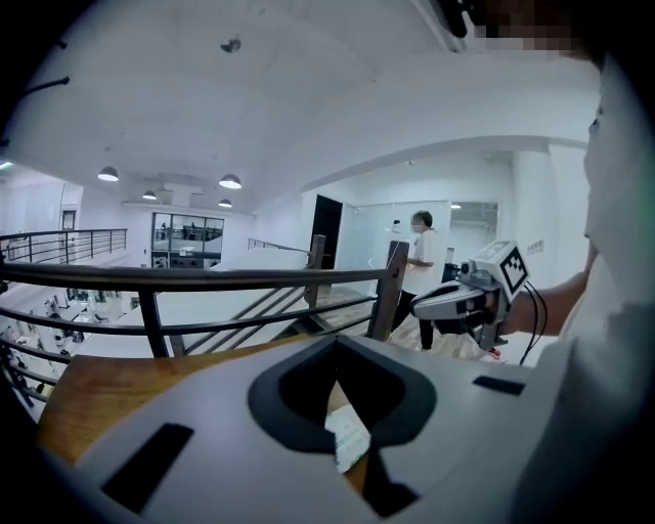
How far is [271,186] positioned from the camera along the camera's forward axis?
3.926 m

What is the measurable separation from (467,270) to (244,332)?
2.388 meters

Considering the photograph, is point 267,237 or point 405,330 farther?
point 267,237

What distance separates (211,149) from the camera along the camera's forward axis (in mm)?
2983

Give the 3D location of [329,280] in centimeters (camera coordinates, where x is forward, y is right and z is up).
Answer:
(85.3, -0.7, -11.2)

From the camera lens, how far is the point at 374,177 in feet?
12.483

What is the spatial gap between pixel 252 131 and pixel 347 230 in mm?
3495

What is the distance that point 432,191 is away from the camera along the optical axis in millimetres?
2767

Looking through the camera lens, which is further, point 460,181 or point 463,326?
point 460,181

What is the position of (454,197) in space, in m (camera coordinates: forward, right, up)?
(2.422, 2.451, 1.258)

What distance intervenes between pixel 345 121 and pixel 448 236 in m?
2.744

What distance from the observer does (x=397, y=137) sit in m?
1.277

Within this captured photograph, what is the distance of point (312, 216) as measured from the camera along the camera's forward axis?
11.818 ft

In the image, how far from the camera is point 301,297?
2.509 m

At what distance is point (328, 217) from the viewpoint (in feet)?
13.342

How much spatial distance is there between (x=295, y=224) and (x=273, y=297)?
1.972 metres

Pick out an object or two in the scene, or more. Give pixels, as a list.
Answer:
- person [422,261]
- white ceiling [308,103]
